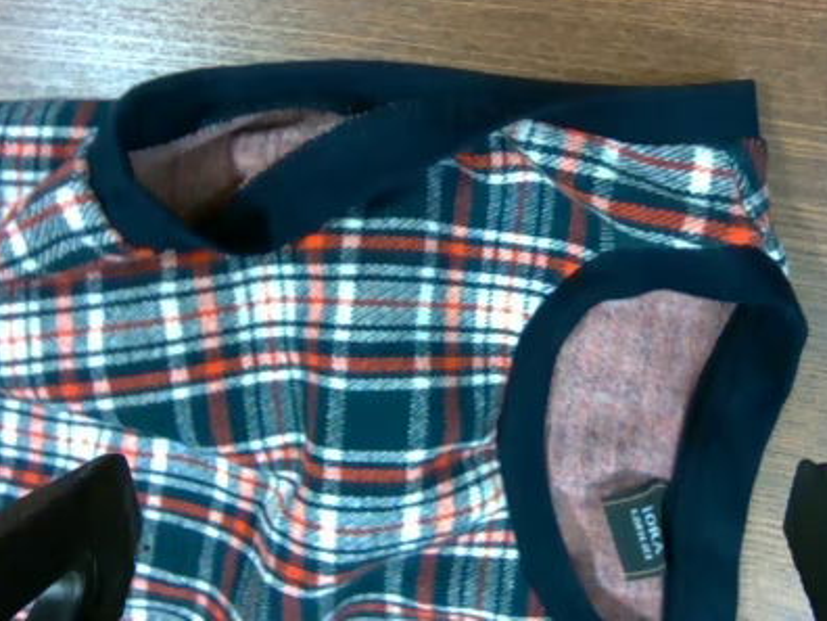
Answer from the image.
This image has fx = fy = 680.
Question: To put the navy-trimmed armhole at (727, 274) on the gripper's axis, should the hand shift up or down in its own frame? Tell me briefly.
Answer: The gripper should go down.

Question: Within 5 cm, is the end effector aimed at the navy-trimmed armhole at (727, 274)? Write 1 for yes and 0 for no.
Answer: 0

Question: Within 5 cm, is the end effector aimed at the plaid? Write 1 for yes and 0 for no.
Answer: 0

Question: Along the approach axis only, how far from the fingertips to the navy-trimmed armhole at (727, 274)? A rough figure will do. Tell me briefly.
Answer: Approximately 12 cm.

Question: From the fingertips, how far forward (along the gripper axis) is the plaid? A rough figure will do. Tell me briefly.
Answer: 12 cm more.

